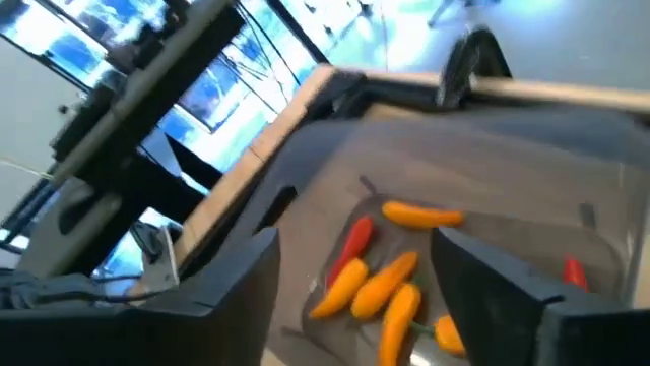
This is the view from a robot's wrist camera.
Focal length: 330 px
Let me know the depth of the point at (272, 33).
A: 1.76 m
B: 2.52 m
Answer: B
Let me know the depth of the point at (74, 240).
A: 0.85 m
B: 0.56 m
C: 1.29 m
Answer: B
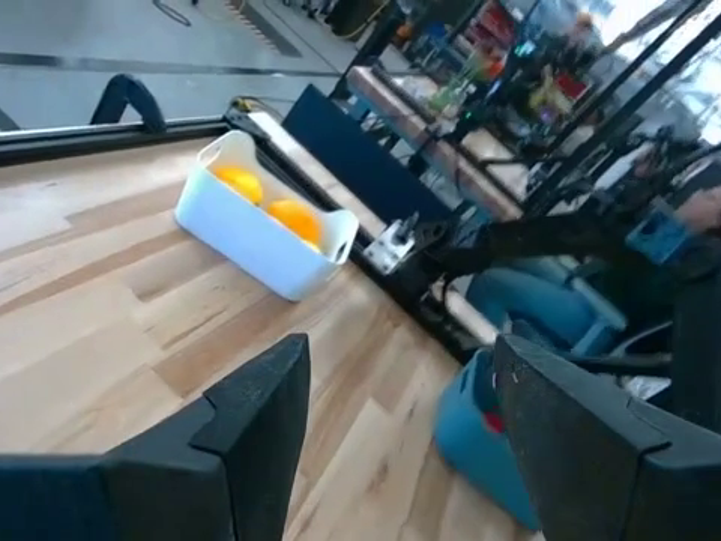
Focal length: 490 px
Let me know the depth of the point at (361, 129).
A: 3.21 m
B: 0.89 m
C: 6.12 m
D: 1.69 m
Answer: D
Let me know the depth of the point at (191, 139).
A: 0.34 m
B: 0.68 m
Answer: B
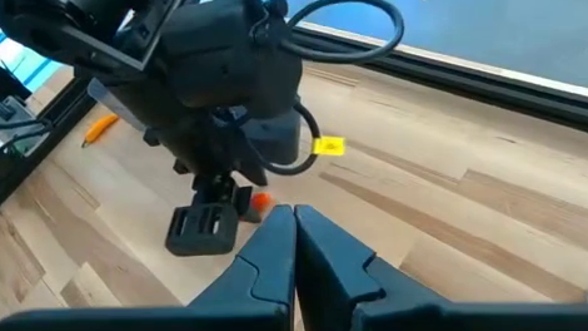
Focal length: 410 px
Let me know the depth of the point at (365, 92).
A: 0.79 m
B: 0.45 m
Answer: B
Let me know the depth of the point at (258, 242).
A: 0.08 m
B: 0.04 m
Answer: A
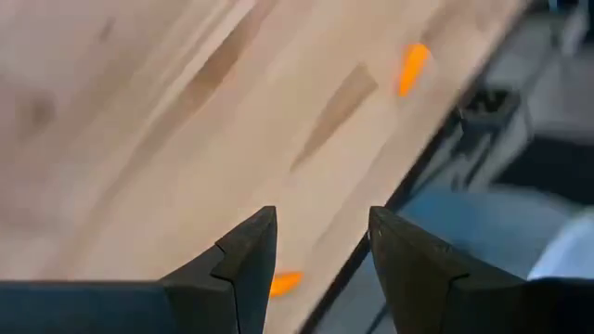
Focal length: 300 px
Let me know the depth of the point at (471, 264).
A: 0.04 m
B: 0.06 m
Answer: B
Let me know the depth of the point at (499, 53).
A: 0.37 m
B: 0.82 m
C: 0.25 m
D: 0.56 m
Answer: A
